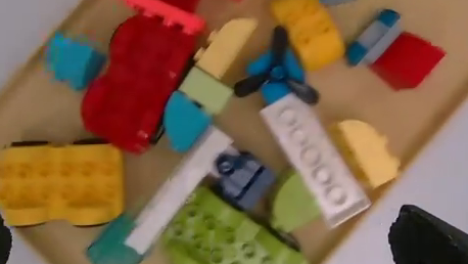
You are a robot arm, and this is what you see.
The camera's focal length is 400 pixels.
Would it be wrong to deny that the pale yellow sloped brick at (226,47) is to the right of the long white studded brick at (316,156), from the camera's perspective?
No.
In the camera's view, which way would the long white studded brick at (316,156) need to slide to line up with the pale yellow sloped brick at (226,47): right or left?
Left.
